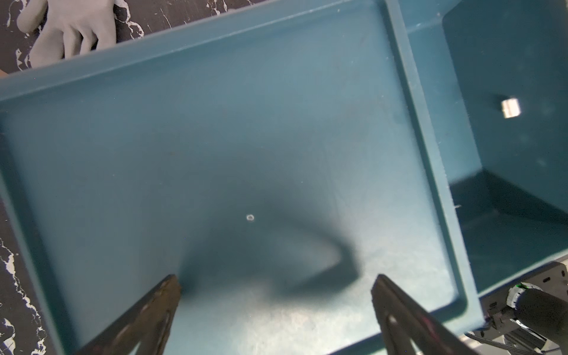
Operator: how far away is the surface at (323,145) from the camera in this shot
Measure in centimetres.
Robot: ~10.2 centimeters.
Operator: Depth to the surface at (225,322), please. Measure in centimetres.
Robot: ~9.8 centimeters.
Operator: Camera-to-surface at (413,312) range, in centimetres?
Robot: ~7.2 centimeters.
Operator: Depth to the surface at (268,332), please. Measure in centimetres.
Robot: ~10.0 centimeters.
